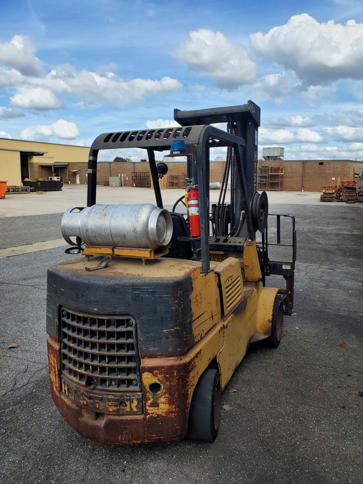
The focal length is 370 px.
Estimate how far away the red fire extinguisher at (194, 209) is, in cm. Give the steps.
Opposite edges: (192, 188), (194, 236)
Actual size ≈ 37.0 cm
Size in pixels = √((194 - 192)² + (236 - 188)²) = 48 px
Depth = focal length · actual size / size in pixels = 370 · 37.0 / 48 = 285.2 cm
